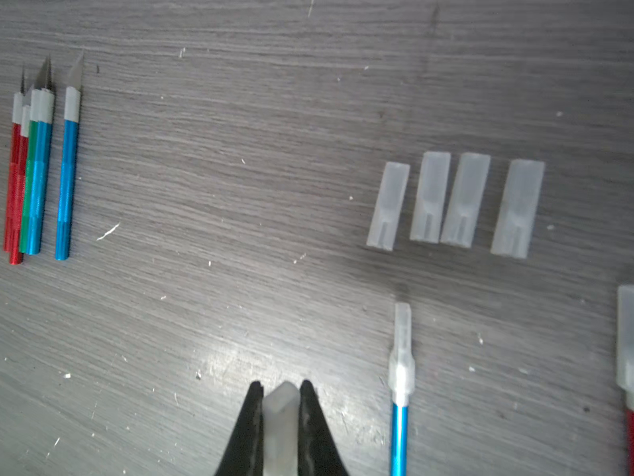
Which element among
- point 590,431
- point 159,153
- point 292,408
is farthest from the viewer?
point 159,153

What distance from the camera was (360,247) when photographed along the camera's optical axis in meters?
0.149

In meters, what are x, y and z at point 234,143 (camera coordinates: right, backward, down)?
(-0.051, -0.158, -0.054)

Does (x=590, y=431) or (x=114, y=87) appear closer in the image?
(x=590, y=431)

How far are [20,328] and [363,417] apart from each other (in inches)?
10.99

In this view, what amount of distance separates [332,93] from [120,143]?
146 millimetres

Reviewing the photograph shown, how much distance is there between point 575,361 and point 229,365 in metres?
0.177

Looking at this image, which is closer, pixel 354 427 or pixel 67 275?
pixel 354 427

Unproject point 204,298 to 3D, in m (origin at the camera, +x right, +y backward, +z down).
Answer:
(-0.074, -0.166, 0.037)

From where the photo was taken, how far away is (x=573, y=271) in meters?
0.136

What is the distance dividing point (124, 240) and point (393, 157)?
0.596 ft

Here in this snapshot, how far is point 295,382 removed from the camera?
15.9cm

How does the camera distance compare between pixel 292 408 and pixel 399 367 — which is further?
pixel 399 367

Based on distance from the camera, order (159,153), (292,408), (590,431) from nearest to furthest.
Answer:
1. (292,408)
2. (590,431)
3. (159,153)

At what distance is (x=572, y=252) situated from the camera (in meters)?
0.136

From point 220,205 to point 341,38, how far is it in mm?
109

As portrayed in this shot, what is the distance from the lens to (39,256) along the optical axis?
0.615 feet

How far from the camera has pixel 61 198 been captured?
17.3 centimetres

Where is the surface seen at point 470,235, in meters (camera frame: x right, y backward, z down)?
(0.070, -0.135, -0.001)

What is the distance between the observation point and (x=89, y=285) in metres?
0.181

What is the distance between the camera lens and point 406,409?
5.68 inches

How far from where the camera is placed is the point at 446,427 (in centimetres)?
14.7

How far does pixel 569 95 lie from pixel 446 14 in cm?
6.4
